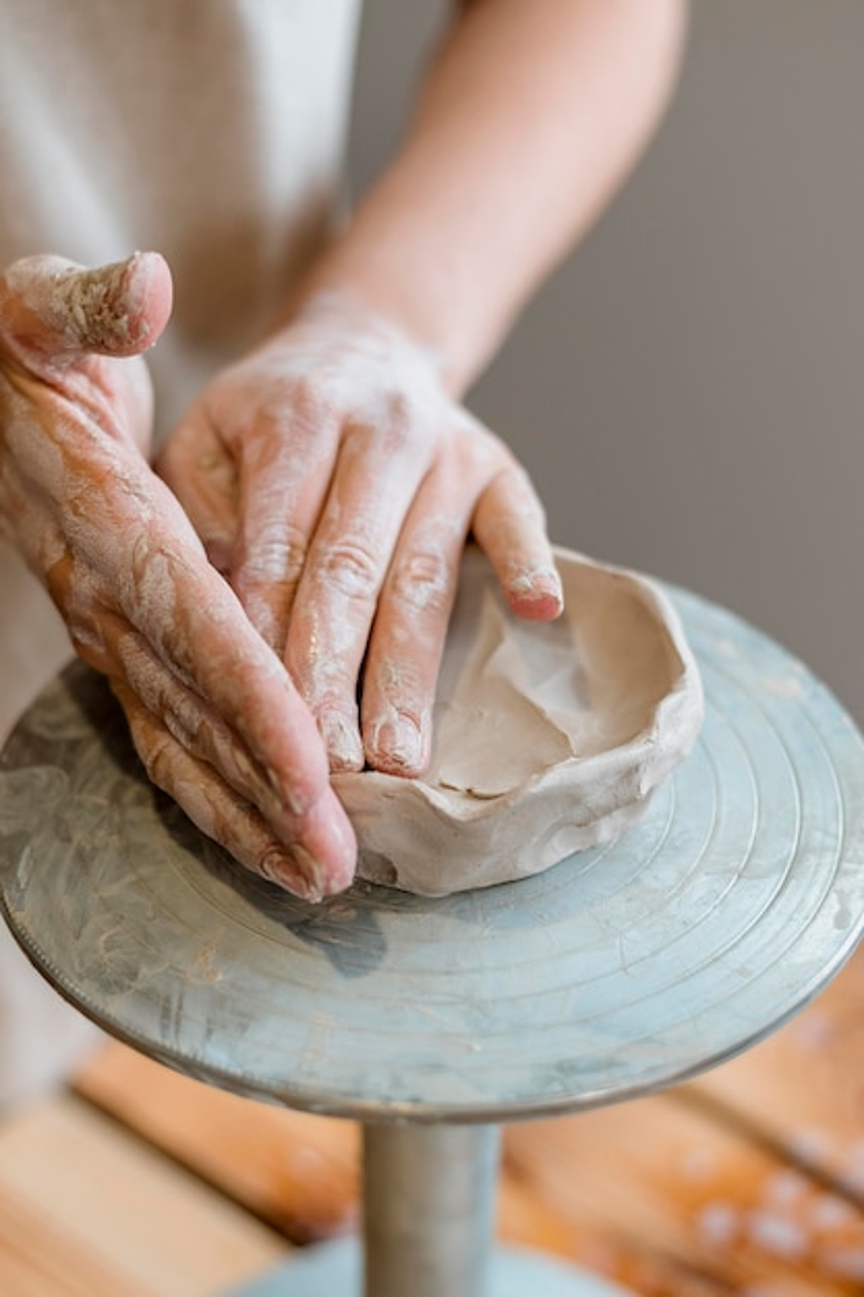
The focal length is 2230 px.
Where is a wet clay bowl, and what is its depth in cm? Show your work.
Location: (535, 734)
Edges: (386, 883), (668, 601)
Size in the image = √((668 − 386)² + (883 − 601)²) = 399 px
Real size ≈ 12.5 cm
Depth = focal length × real size / size in the image = 2230 × 12.5 / 399 = 69.9 cm
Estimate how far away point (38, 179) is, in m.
0.791
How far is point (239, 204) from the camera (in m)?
0.888
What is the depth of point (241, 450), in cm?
74.8
